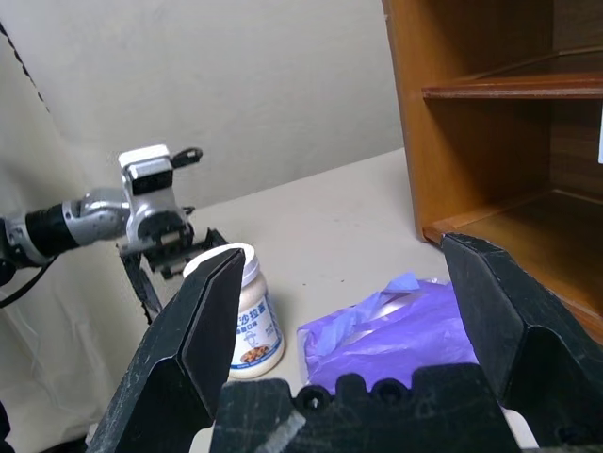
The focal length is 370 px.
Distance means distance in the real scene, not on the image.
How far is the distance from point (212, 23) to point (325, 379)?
904mm

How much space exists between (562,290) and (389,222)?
0.815 feet

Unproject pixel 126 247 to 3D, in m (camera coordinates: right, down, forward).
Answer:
(-0.165, 0.022, 0.347)

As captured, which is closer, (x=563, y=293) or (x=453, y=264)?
(x=453, y=264)

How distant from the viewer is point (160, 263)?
35.5 centimetres

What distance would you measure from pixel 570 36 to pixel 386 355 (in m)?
0.394

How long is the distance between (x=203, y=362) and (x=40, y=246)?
1.318 feet

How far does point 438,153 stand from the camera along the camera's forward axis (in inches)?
15.56

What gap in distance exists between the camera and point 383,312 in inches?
9.28

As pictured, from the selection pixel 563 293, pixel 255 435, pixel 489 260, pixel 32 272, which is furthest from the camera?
pixel 32 272

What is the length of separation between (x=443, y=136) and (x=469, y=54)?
0.275ft

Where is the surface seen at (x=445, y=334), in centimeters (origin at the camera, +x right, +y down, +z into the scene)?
(8.2, 6.2, 20.9)

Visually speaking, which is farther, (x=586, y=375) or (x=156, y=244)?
(x=156, y=244)

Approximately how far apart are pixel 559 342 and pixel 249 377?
254 mm

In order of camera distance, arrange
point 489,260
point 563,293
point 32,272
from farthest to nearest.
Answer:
point 32,272
point 563,293
point 489,260

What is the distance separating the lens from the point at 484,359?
82 millimetres

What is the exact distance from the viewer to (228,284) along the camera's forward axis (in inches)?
3.70

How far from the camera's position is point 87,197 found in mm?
394

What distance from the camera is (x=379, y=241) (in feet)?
1.490

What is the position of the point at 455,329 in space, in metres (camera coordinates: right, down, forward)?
(0.088, 0.060, 0.210)

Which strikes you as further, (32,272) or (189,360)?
(32,272)

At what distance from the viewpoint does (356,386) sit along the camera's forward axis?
62 millimetres

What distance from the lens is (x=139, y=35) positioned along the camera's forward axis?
0.854 metres
